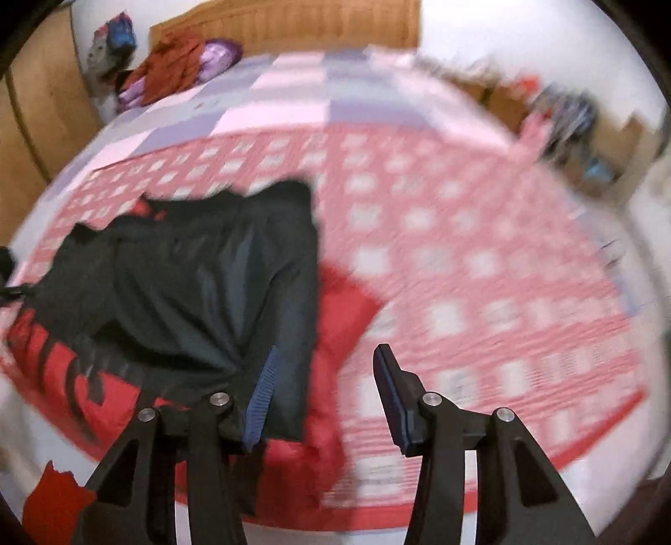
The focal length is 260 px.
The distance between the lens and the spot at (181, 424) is 6 centimetres.
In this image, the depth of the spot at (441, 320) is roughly 26 centimetres.
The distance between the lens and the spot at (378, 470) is 18 centimetres.
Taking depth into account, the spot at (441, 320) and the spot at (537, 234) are 29 centimetres apart.
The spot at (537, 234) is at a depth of 34 centimetres.
